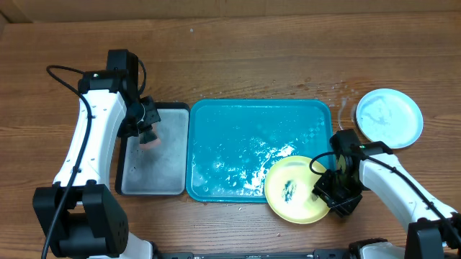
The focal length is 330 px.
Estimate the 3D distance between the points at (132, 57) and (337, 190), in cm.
52.6
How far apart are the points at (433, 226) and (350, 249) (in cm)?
33.2
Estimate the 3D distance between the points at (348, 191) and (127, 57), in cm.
54.1
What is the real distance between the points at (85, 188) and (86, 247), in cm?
9.0
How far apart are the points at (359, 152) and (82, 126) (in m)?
0.483
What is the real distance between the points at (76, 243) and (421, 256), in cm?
45.9
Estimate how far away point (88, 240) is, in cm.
45.2
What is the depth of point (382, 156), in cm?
59.6
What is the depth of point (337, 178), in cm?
74.0
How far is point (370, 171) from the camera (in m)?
0.578
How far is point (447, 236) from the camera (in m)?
0.458
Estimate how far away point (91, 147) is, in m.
0.473
